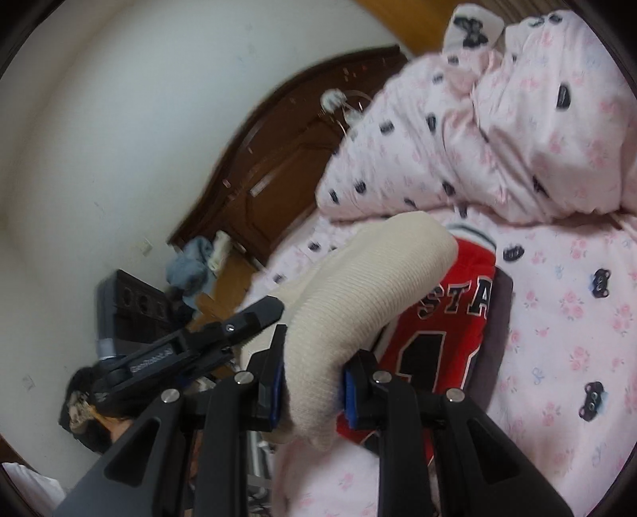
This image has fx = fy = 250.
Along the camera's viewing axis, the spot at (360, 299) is 9.2 centimeters out.
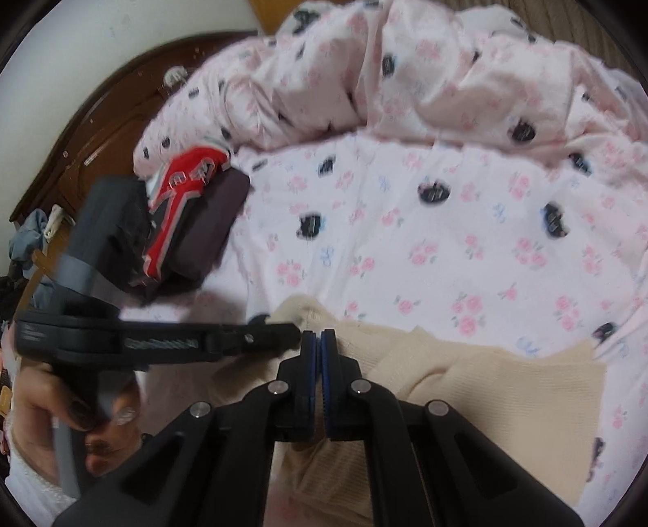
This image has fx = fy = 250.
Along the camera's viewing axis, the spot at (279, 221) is 28.1 centimeters out.
